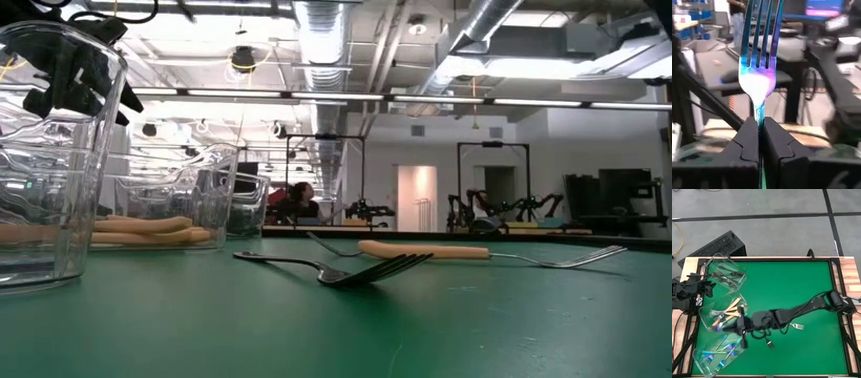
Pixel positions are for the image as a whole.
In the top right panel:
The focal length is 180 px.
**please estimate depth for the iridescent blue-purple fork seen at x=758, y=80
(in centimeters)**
about 11.9 cm

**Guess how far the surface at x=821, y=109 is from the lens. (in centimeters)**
about 234.3 cm

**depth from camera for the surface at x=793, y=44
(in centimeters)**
about 98.2 cm

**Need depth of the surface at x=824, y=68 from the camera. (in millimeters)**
about 487 mm

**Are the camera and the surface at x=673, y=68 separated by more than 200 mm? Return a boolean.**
true

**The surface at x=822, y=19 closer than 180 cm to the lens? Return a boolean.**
true

